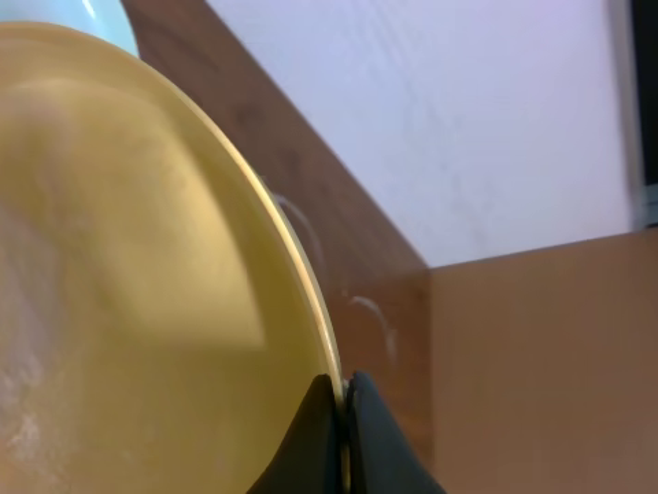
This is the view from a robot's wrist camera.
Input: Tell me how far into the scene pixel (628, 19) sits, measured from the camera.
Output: 46.0 cm
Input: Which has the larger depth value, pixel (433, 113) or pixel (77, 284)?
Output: Pixel (433, 113)
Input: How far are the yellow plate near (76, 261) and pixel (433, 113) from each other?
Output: 53.8 cm
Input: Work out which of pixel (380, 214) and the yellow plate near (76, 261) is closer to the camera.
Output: The yellow plate near (76, 261)
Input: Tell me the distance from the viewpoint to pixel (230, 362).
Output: 10.8 cm
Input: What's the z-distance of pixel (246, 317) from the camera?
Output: 10.5 cm
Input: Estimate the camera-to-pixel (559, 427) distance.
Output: 64.3 cm
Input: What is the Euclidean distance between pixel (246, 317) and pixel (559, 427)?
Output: 69.1 cm
